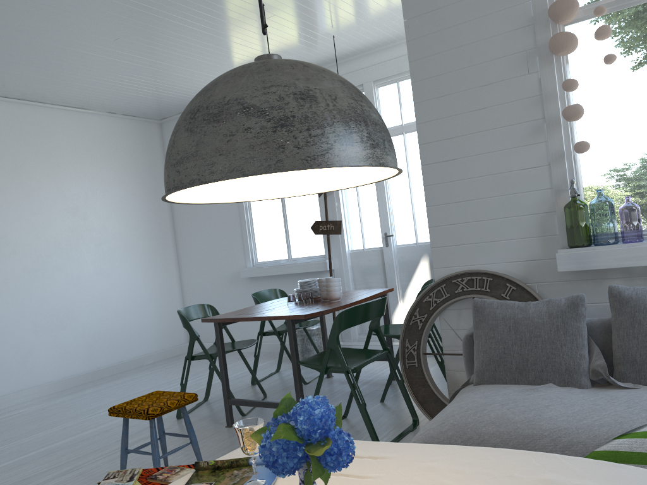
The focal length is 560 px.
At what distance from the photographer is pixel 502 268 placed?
3744mm

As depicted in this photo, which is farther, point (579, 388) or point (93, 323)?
point (93, 323)

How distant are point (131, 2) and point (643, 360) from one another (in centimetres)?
463

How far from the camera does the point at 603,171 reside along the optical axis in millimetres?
3430

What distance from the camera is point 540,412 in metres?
2.58

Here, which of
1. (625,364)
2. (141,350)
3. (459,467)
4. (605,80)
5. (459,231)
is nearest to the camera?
(459,467)

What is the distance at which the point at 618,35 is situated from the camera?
10.9ft

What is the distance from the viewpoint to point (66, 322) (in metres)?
7.23

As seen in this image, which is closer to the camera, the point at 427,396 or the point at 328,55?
the point at 427,396

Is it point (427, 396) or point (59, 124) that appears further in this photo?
point (59, 124)

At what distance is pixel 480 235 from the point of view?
381cm

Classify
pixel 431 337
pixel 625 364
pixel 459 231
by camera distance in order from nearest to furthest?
1. pixel 625 364
2. pixel 459 231
3. pixel 431 337

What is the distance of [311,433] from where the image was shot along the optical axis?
1330mm

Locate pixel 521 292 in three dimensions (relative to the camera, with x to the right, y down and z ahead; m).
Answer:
(1.27, 0.26, 3.59)

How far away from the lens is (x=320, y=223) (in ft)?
23.2

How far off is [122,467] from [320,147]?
3203 mm

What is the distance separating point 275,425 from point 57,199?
690cm

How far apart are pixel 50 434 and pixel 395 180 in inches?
178

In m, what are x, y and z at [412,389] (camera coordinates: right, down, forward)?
(0.63, 0.97, 3.99)

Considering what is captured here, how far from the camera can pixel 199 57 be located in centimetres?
628

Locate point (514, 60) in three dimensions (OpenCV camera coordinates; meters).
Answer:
(1.23, -1.23, 3.59)

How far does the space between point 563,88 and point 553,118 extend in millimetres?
219

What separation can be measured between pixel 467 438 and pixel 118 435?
343cm
